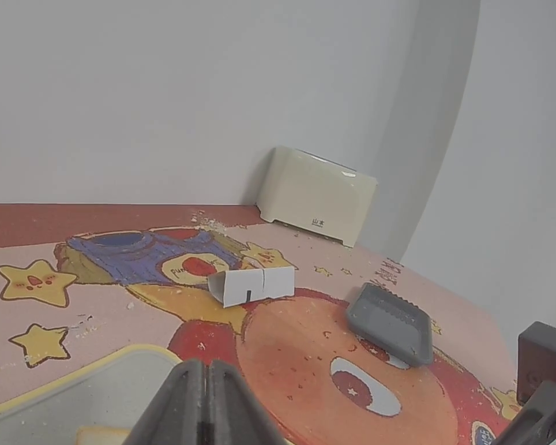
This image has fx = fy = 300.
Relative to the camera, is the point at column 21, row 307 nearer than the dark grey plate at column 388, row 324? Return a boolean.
True
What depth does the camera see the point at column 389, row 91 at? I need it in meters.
About 1.122 m
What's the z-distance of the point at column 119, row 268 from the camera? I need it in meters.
About 0.249 m
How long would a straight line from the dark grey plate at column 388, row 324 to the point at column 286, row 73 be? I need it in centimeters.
About 50.5 cm
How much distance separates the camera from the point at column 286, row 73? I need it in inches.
About 23.6 in
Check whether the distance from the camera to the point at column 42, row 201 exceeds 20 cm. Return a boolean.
True
